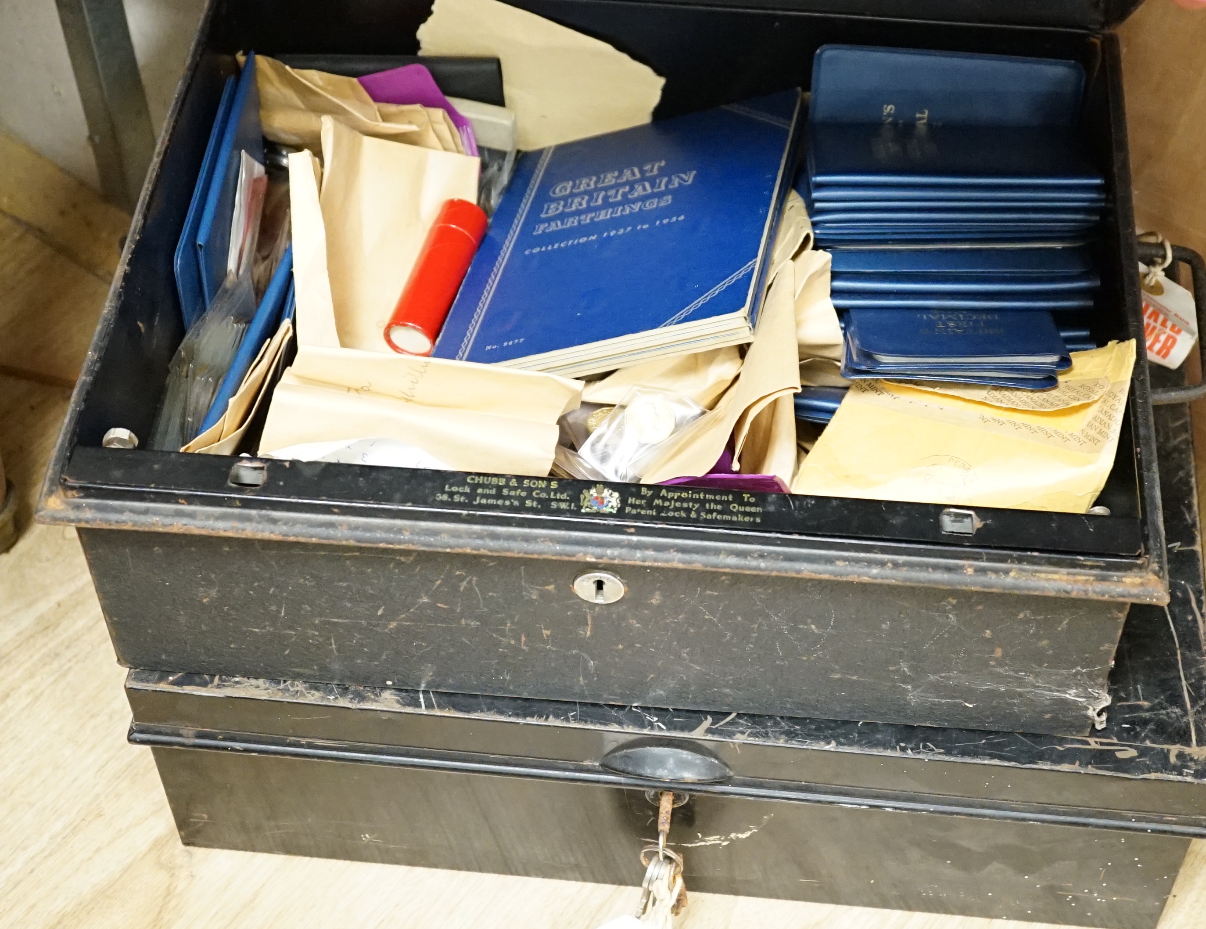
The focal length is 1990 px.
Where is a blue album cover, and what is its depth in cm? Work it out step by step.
Pixel: (629, 241)
Edge pixels: (433, 354), (795, 136)
Size in pixels = sqrt((795 - 433)^2 + (354 - 136)^2) = 423 px
Physical size: about 21.2 cm
Distance = focal length * physical size / size in pixels = 1990 * 21.2 / 423 = 99.7 cm
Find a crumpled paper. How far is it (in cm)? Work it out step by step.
Pixel: (974, 442)
Edge pixels: (801, 466), (1119, 425)
Size in pixels = sqrt((1119 - 801)^2 + (466 - 425)^2) = 321 px
Physical size: about 14.6 cm
Distance = focal length * physical size / size in pixels = 1990 * 14.6 / 321 = 90.5 cm
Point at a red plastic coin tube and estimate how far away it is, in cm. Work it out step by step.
Pixel: (436, 278)
Edge pixels: (402, 354), (471, 203)
Size in pixels = sqrt((471 - 402)^2 + (354 - 203)^2) = 166 px
Physical size: about 8.4 cm
Distance = focal length * physical size / size in pixels = 1990 * 8.4 / 166 = 100.7 cm
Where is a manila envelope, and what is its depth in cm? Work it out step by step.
Pixel: (399, 381)
Edge pixels: (296, 311), (547, 473)
Size in pixels = sqrt((547 - 296)^2 + (473 - 311)^2) = 299 px
Physical size: about 13.5 cm
Distance = focal length * physical size / size in pixels = 1990 * 13.5 / 299 = 89.8 cm
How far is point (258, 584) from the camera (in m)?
0.886
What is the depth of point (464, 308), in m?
0.993
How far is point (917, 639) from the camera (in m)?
0.875
